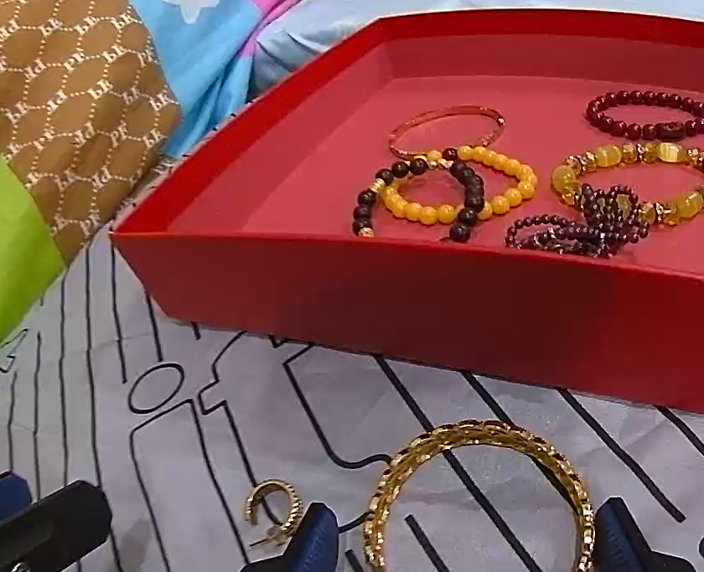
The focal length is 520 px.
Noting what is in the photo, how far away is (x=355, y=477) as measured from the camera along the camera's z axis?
0.14 m

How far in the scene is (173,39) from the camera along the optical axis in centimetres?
38.3

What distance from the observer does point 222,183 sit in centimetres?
24.3

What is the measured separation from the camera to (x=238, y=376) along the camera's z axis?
0.607 ft

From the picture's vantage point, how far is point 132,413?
0.625ft

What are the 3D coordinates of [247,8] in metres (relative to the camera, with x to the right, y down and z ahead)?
(-0.113, -0.271, 0.450)

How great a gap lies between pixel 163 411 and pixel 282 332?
5.6 centimetres

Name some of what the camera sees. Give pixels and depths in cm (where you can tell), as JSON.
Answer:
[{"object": "red box", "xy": [463, 325], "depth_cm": 13.7}, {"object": "small gold earring", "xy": [274, 507], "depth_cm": 14.1}, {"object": "gold bangle", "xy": [478, 534]}]

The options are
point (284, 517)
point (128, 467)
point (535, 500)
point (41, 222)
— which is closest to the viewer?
point (535, 500)

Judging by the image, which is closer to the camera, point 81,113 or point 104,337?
point 104,337

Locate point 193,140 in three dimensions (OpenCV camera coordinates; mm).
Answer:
(-137, -126, 418)

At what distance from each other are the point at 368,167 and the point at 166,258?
0.401 feet

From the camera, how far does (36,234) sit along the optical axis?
0.30 meters

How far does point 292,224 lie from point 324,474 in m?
0.13

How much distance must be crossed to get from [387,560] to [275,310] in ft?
0.30

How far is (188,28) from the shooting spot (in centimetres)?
39.4

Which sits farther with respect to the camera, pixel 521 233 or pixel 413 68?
pixel 413 68

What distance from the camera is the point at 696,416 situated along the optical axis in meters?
0.12
